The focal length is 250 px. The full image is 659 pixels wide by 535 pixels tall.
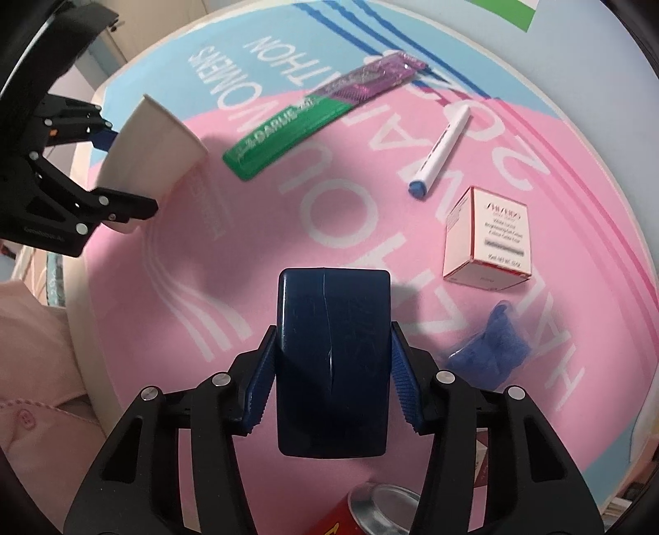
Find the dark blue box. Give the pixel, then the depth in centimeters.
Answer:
(333, 361), 10.0 centimeters

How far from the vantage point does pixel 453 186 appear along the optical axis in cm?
15.9

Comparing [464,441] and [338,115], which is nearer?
[464,441]

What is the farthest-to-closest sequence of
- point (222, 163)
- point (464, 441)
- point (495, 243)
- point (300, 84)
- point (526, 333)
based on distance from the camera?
point (300, 84), point (222, 163), point (526, 333), point (495, 243), point (464, 441)

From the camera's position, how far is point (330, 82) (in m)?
0.188

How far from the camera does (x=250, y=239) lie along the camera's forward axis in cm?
15.5

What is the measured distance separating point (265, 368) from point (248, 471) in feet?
0.336

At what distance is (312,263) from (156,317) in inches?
4.71

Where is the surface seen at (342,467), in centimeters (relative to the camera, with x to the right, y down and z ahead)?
(0.6, 11.9, 11.7)

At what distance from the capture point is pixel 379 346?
0.335 feet

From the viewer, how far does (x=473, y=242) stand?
0.106 metres

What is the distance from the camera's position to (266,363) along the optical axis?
0.089m

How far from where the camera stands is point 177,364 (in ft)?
0.448

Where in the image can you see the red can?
(371, 510)

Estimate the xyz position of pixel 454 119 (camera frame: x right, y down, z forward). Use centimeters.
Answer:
(10.3, -12.6, 16.7)

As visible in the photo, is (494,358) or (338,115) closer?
(494,358)

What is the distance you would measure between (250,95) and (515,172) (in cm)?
25.5

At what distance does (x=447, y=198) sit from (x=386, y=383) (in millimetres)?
126

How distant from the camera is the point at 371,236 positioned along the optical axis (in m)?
0.152
